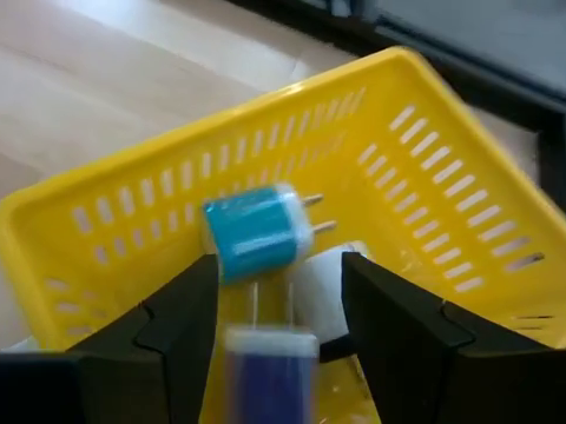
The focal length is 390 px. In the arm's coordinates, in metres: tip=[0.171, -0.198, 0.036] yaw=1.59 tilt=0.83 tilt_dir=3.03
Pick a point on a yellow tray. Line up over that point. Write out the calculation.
Yellow tray: at (466, 154)
Spot straight below the gripper: (260, 310)
Gap right in the image ≈ 0.072 m
Gap up in the image ≈ 0.051 m
Image right, in the arm's axes = (cos(yaw), sin(yaw)) = (cos(1.59), sin(1.59)) = (-0.019, 1.000)
Image up, in the arm's axes = (-sin(yaw), cos(yaw)) = (-1.000, -0.019)
Move = gap right * image right + gap up * image up = 0.072 * (-0.019, 1.000) + 0.051 * (-1.000, -0.019) = (-0.052, 0.071) m
Target = tip + move = (0.171, -0.198) + (-0.052, 0.071) = (0.119, -0.127) m
Length of the move = sqrt((-0.052)^2 + 0.071^2) = 0.088 m
Lined up before moving (within 0.02 m)? 0.088 >= 0.02, so no
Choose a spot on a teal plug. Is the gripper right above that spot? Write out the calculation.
Teal plug: at (254, 237)
Spot straight below the gripper: (260, 310)
Gap right in the image ≈ -0.007 m
Gap up in the image ≈ 0.017 m
Image right, in the arm's axes = (cos(yaw), sin(yaw)) = (cos(1.59), sin(1.59)) = (-0.019, 1.000)
Image up, in the arm's axes = (-sin(yaw), cos(yaw)) = (-1.000, -0.019)
Move = gap right * image right + gap up * image up = -0.007 * (-0.019, 1.000) + 0.017 * (-1.000, -0.019) = (-0.017, -0.007) m
Target = tip + move = (0.171, -0.198) + (-0.017, -0.007) = (0.154, -0.205) m
Length of the move = sqrt((-0.017)^2 + (-0.007)^2) = 0.018 m
Lined up (within 0.02 m)? 0.018 < 0.02, so yes
